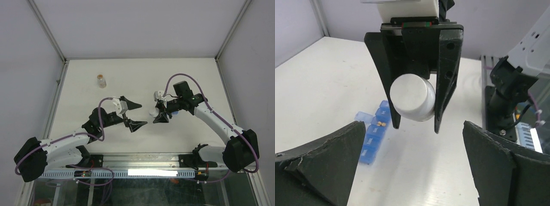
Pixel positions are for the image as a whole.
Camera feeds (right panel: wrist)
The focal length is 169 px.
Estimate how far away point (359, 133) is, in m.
0.136
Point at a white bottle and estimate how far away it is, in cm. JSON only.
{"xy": [412, 98], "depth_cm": 16.8}
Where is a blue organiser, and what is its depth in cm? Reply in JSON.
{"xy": [373, 138], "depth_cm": 37.0}
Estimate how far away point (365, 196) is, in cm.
30.7
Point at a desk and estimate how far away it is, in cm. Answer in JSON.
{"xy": [327, 77], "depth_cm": 55.5}
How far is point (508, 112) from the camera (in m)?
0.428
